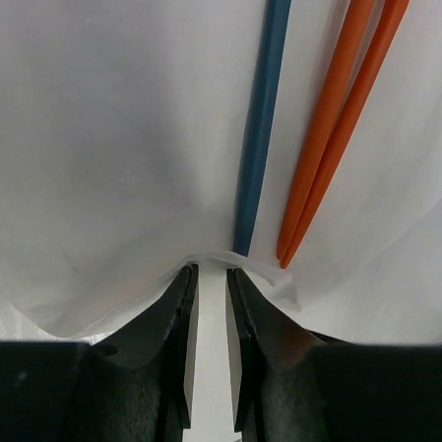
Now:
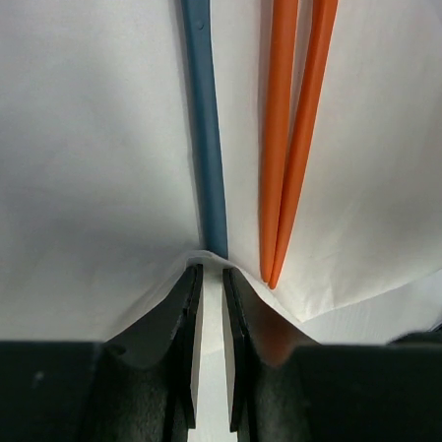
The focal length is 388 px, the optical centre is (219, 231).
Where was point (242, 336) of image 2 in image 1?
on the gripper
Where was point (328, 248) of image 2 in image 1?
[352, 239]
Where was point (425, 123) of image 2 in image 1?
out of view
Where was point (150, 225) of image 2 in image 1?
[196, 187]
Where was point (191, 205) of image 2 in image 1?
[235, 175]
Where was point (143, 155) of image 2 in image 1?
[201, 122]
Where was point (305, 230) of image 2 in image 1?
[334, 218]
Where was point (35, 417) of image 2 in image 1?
on the gripper
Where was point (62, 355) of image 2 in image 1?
on the gripper
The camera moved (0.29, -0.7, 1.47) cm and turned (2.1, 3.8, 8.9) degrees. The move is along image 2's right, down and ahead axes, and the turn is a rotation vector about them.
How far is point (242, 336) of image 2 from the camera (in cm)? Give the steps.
Same point in image 1: it moves with the camera, so can't triangulate
Depth by eye ~ 8.4 cm
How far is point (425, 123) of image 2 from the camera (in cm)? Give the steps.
Same point in image 1: out of view, so can't triangulate
Depth by eye ~ 19.9 cm
